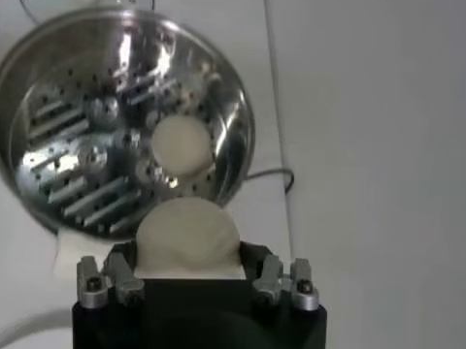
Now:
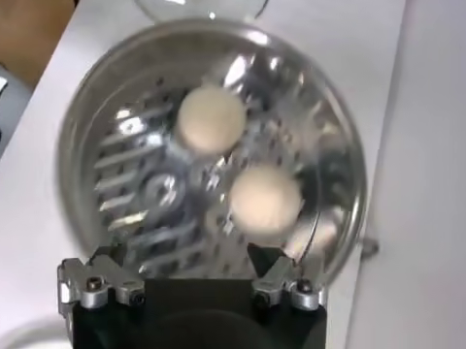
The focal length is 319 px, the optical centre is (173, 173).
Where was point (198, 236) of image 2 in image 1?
[133, 187]
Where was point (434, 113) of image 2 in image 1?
[306, 69]
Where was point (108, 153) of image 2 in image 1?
[36, 138]
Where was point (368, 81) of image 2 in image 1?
[250, 55]
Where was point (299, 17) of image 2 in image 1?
[182, 16]
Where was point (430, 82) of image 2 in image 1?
[297, 47]
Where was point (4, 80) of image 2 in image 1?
out of view
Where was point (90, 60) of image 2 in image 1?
hidden
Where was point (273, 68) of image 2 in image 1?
[159, 40]
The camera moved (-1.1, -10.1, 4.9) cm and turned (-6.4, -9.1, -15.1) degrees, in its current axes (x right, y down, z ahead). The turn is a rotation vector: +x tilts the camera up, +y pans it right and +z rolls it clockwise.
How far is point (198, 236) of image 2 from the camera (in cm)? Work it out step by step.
Match in image 1: (133, 187)
Lens distortion: small
With the camera's turn undone = (133, 187) rotated by (6.4, 9.1, 15.1) degrees = (186, 147)
Shift in y = 147 − 236 = -89 px
Pixels from centre = 147 − 173 = -26 px
Depth = (focal length × move down − pixels from centre × move ahead) / shift = (319 × (-10.1) − (-26) × 4.9) / (-89) = (-3221.9 − (-127.4)) / (-89) = -3094.5 / (-89) = 34.8 cm
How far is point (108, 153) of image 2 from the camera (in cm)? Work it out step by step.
Match in image 1: (36, 138)
Lens distortion: small
With the camera's turn undone = (36, 138) rotated by (6.4, 9.1, 15.1) degrees = (107, 77)
Shift in y = 77 − 153 = -76 px
Pixels from centre = 77 − 173 = -96 px
Depth = (focal length × move down − pixels from centre × move ahead) / shift = (319 × (-10.1) − (-96) × 4.9) / (-76) = (-3221.9 − (-470.4)) / (-76) = -2751.5 / (-76) = 36.2 cm
